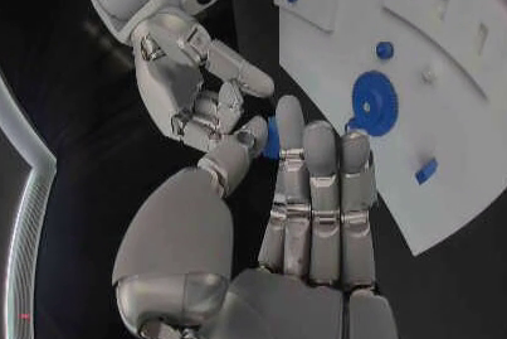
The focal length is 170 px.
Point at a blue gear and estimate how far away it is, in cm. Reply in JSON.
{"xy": [374, 96], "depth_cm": 14.4}
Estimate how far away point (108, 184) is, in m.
0.79
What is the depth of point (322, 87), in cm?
24.9
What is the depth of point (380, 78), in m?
0.14
